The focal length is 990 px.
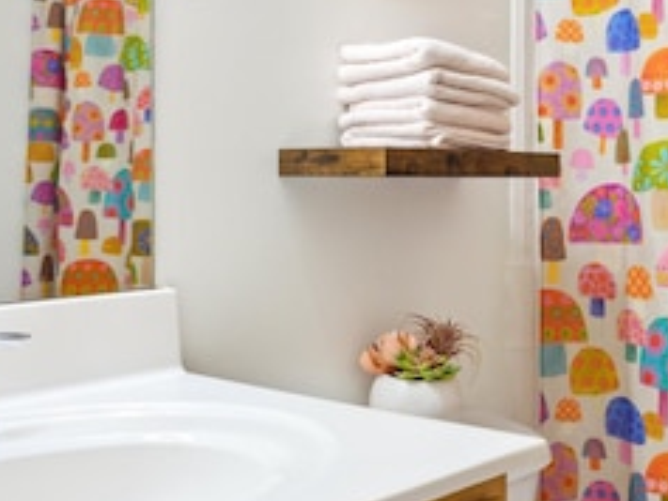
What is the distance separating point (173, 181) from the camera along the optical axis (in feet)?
4.36

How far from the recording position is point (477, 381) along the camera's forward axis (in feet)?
5.82

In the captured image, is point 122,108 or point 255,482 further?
point 122,108

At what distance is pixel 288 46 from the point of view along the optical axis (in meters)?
1.45

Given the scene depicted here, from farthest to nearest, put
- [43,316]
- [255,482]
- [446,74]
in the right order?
[446,74]
[43,316]
[255,482]

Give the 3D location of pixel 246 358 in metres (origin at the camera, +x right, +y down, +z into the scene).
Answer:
(-0.11, 0.15, 1.41)

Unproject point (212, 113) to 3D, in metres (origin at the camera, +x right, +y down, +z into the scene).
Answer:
(-0.15, -0.18, 1.36)

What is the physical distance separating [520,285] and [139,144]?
85cm

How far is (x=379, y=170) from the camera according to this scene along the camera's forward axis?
1.33 m

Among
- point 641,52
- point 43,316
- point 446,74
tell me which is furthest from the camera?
point 641,52

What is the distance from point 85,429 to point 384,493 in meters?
0.40

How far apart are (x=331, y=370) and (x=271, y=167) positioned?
322 mm

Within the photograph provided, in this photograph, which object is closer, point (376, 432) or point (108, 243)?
point (376, 432)

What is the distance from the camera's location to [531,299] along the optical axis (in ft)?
6.22

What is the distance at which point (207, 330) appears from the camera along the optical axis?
1.36m

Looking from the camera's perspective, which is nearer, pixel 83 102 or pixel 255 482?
pixel 255 482

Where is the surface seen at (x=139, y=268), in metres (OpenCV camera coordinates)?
(-0.24, 0.02, 1.31)

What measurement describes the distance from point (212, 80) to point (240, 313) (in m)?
0.32

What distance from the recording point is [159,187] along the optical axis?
52.0 inches

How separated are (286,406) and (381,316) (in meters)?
0.50

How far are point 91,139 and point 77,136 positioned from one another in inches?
0.7

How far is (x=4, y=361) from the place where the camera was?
46.3 inches

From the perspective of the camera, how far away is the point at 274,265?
144 centimetres
